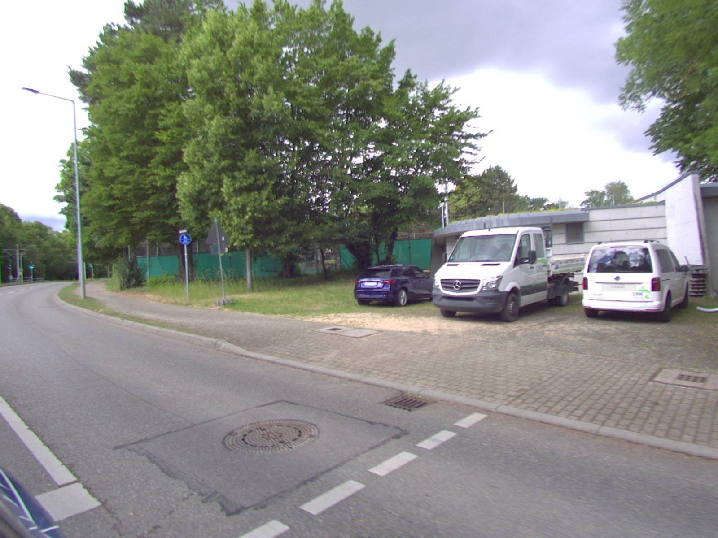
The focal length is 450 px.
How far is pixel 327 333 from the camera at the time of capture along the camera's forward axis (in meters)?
9.38

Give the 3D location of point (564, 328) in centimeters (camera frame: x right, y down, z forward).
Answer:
(443, 124, 956)

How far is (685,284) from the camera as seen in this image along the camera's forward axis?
37.5 ft

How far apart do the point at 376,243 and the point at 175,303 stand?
459 inches

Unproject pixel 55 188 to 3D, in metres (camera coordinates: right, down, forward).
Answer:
(-30.93, -7.97, 46.22)

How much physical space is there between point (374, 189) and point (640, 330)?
1358 centimetres

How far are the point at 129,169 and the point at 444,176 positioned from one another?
15.0 metres

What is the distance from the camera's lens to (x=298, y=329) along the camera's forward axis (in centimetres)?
1003

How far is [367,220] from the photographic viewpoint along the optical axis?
24.6m

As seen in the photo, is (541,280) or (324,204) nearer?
(541,280)

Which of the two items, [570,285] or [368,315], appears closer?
[368,315]

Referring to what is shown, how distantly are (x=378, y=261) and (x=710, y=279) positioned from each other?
17800 mm

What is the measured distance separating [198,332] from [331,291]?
29.8ft

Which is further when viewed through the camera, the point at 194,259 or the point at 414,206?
the point at 194,259

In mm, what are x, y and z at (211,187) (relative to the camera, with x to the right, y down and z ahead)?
(-5990, -3229, 18301)

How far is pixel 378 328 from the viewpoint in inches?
395

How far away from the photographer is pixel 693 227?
1413 cm

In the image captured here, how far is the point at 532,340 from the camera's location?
8312 millimetres

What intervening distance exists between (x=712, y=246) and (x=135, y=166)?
23677mm

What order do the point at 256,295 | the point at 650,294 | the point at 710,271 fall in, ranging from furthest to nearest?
the point at 256,295, the point at 710,271, the point at 650,294

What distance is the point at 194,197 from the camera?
18307 mm

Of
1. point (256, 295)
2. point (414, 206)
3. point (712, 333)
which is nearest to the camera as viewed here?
point (712, 333)

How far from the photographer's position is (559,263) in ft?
41.5
